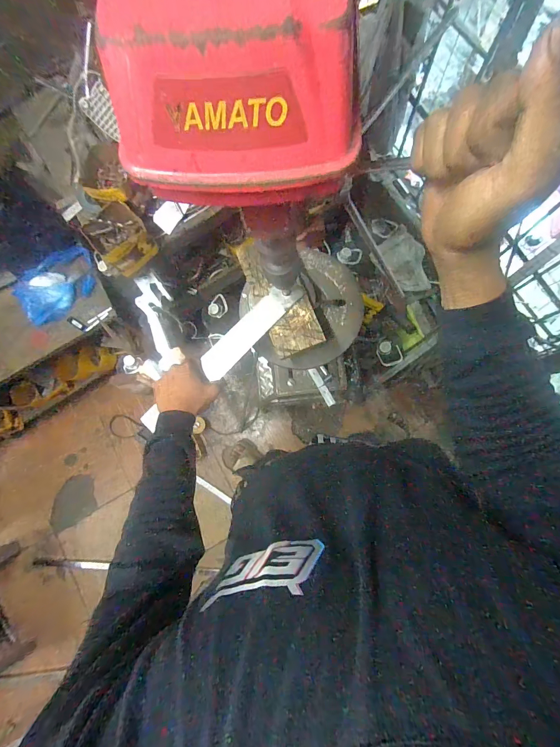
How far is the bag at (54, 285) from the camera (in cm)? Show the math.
Edge pixels: (21, 307), (94, 265)
Physical size ≈ 29.7 cm
Apparent size = √((94 - 21)² + (307 - 265)²) = 84 px
Focal length ≈ 330 px
Distance = focal length × physical size / apparent size = 330 × 29.7 / 84 = 116.7 cm
